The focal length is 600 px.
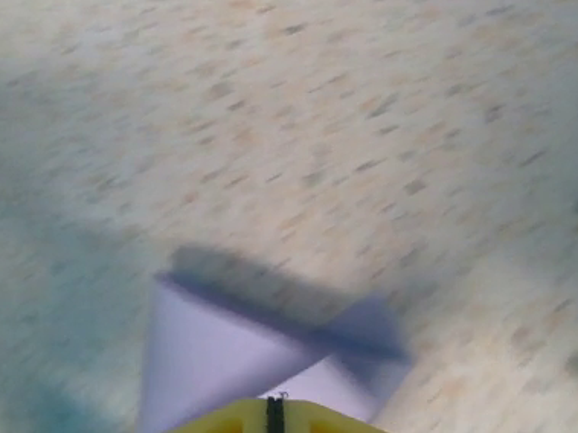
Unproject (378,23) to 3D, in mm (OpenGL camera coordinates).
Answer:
(21, 45, -141)

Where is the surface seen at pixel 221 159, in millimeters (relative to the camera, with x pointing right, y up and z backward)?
(-19, 16, -169)

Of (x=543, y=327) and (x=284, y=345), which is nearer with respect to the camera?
(x=543, y=327)

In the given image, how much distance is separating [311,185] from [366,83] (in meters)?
0.029

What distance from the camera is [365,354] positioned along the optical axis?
0.144m

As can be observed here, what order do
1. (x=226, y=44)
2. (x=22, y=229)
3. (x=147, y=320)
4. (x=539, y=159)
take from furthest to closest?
(x=22, y=229) > (x=147, y=320) > (x=226, y=44) > (x=539, y=159)

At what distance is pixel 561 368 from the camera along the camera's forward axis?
11.9 cm

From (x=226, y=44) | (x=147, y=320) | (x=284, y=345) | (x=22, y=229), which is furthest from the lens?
(x=22, y=229)

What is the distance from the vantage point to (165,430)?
18.0cm

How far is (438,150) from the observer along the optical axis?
13.3 cm

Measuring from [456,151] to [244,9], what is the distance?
0.073 meters

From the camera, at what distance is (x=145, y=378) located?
0.597 ft

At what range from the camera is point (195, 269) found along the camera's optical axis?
17.6 centimetres

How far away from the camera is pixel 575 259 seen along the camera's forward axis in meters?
0.117

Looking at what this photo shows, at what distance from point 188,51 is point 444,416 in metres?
0.121

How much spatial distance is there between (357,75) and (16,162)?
0.153 meters

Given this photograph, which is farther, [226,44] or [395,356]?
[226,44]

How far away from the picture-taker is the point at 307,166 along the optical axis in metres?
0.153

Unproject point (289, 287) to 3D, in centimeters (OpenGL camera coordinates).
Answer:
(0.0, -1.9, -15.7)

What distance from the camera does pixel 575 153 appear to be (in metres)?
0.117

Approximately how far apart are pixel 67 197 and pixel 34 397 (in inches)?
3.16

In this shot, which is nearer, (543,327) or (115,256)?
(543,327)
